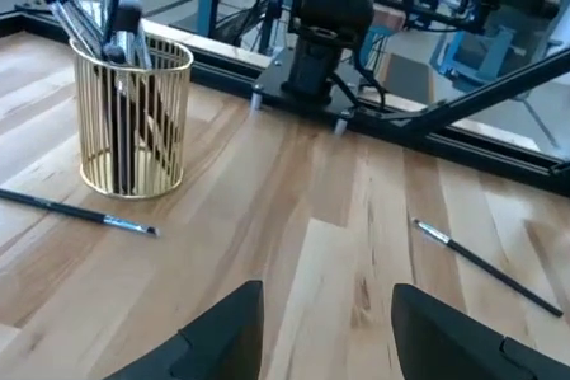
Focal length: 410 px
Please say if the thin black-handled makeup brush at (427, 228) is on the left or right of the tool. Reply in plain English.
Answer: From what I can see, right.
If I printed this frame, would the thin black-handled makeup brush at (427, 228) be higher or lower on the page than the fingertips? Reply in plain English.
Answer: The thin black-handled makeup brush at (427, 228) is higher in the frame.
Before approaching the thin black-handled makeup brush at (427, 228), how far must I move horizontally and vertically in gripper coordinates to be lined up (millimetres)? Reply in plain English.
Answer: You'd move 109 mm to the right and 72 mm down.
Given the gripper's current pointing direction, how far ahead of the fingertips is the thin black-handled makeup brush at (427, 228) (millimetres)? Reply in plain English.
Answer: Around 266 mm to go.
